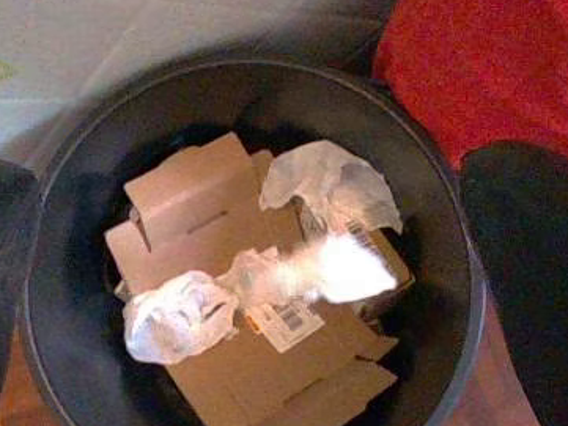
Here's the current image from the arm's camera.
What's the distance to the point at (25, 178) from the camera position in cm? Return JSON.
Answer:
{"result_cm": 9.6}
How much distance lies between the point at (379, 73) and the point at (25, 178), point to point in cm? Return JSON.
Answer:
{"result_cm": 38.8}
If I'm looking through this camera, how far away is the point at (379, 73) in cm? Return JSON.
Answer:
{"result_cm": 45.7}
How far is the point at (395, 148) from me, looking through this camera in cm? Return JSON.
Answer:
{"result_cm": 43.7}
